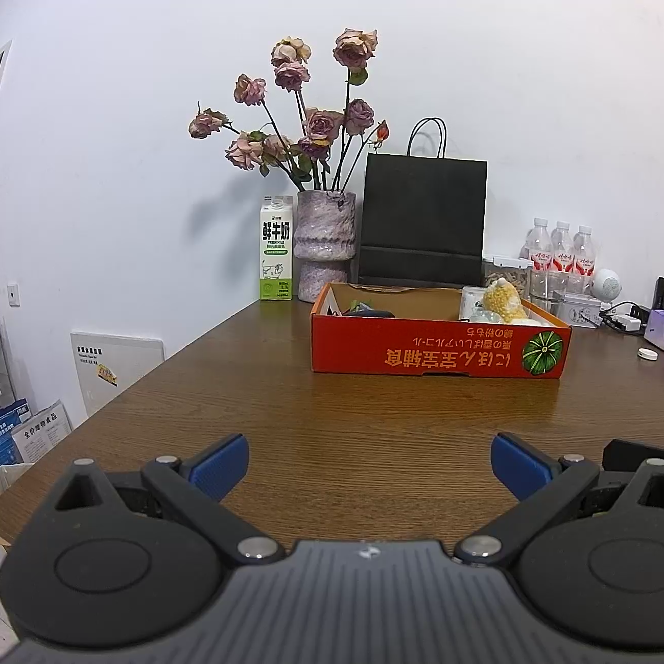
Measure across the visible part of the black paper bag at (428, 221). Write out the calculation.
Actual size ≈ 25.7 cm
Edge pixels: (360, 218), (484, 224)
Apparent size = √((484 - 360)² + (224 - 218)²) = 124 px
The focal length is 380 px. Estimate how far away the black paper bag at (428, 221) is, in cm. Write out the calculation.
Distance = focal length × actual size / apparent size = 380 × 25.7 / 124 = 78.8 cm
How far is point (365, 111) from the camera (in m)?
0.635
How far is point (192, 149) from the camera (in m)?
0.841
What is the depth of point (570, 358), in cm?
55.3
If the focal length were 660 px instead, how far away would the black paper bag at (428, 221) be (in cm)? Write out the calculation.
Distance = focal length × actual size / apparent size = 660 × 25.7 / 124 = 136.8 cm
